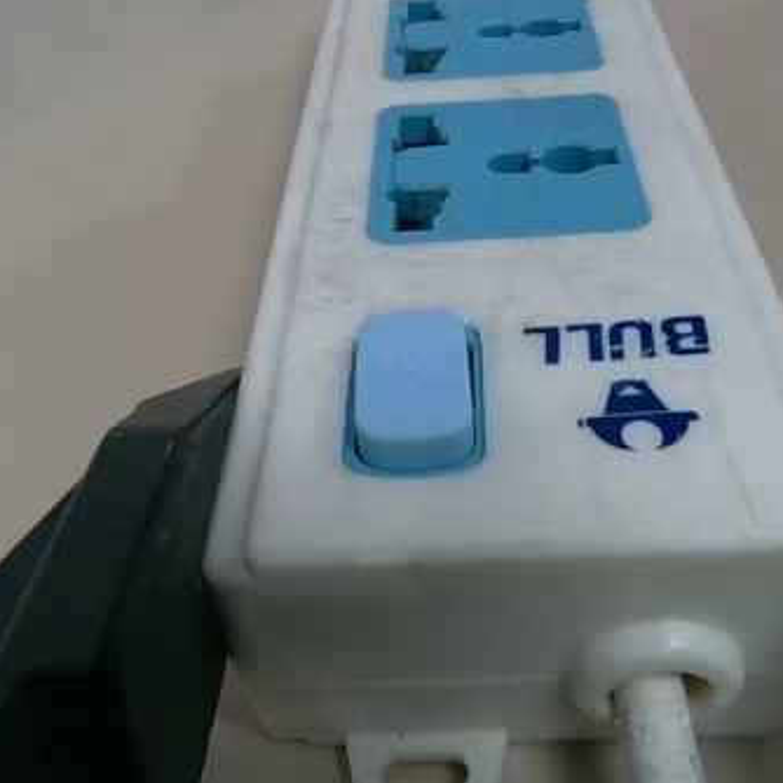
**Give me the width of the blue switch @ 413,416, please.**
0.4 in.

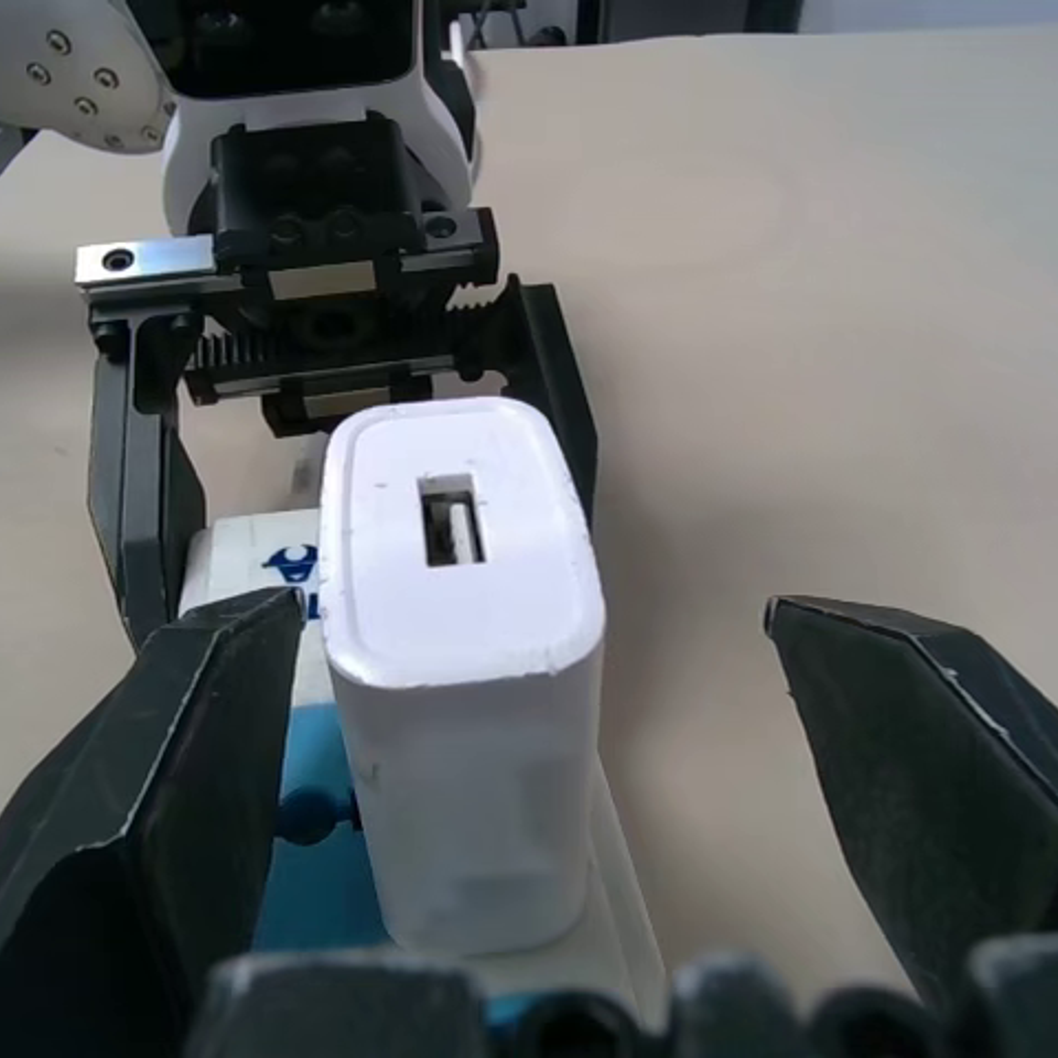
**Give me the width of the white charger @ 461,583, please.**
1.0 in.

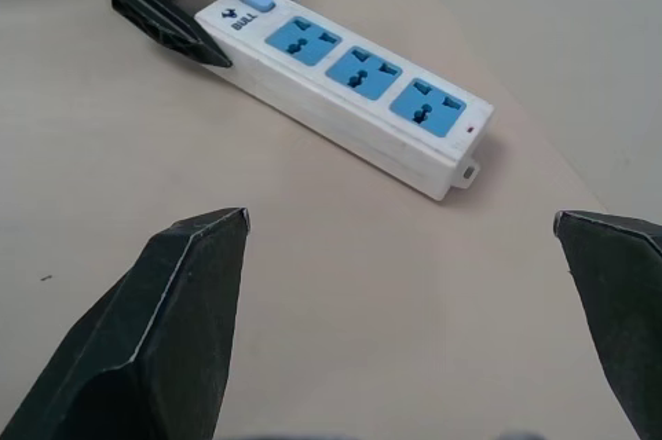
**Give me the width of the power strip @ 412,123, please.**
2.5 in.

